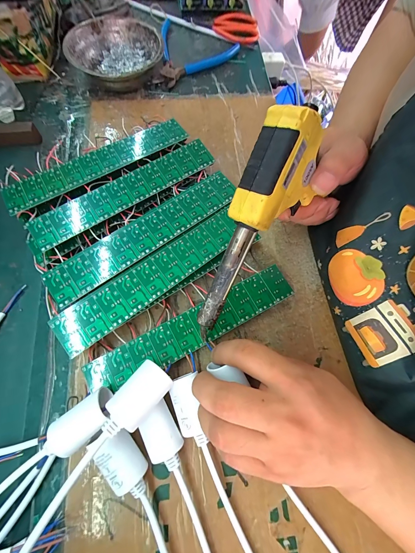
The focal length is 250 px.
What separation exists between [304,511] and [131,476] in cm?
13.9

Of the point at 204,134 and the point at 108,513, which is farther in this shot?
the point at 204,134

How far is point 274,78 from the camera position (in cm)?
49.1

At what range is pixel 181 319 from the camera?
23.3 cm

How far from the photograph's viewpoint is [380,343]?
0.211 m

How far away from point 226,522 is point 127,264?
224 mm

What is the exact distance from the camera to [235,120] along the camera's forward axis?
1.139 ft

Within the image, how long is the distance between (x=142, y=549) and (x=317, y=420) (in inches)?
6.57

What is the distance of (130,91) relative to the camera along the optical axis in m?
0.349

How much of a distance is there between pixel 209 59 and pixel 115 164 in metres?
0.256

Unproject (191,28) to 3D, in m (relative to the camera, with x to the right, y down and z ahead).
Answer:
(-0.027, -0.417, 0.417)

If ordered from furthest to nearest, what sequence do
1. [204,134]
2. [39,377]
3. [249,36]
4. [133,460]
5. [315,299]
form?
[249,36]
[204,134]
[315,299]
[39,377]
[133,460]

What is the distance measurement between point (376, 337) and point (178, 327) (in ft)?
0.560

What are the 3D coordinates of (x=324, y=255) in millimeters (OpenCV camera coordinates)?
(115, -21, 247)

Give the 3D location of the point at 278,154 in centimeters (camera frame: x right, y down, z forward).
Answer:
(4.6, -7.9, 16.2)

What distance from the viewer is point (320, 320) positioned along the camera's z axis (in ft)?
0.838

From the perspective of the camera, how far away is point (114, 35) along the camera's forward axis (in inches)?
14.21

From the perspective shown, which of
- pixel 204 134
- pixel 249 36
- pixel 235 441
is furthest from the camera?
pixel 249 36

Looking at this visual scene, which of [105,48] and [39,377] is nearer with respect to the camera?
[39,377]

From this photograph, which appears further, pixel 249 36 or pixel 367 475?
pixel 249 36

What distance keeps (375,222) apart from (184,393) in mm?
210

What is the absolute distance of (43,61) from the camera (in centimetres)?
33.8

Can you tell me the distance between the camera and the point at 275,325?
0.251 m
